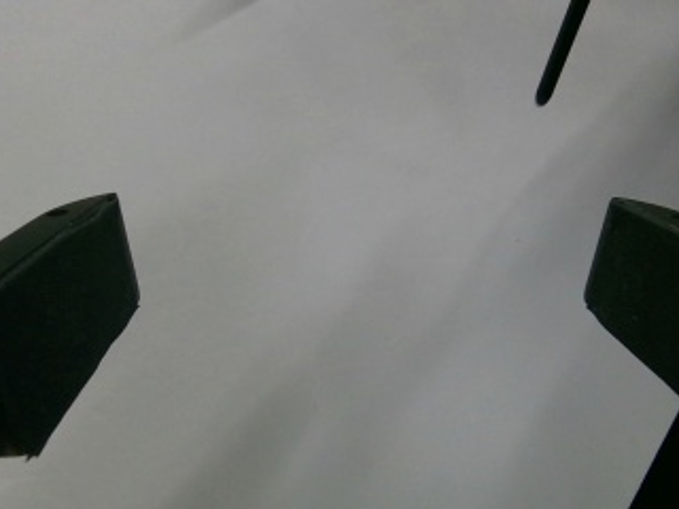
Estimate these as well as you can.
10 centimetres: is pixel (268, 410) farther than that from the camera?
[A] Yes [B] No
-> A
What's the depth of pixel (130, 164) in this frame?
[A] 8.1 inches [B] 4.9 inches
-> A
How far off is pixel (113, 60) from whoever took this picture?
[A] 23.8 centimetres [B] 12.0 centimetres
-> A
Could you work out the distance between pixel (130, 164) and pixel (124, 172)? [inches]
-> 0.2 inches
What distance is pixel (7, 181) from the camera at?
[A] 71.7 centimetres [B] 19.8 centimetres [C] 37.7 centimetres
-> B
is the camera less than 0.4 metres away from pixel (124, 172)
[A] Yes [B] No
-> A
